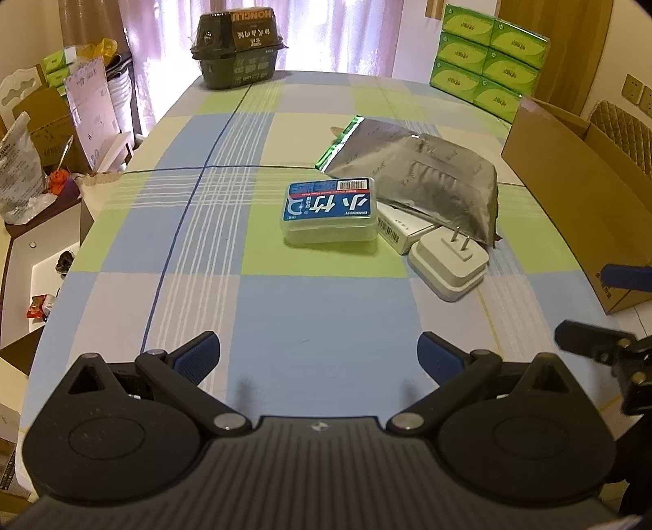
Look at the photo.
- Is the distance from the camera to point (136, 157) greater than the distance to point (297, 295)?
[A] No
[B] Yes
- B
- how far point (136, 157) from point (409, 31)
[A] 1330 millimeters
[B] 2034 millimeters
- A
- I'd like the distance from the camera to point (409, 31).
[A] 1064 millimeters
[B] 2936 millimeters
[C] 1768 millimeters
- A
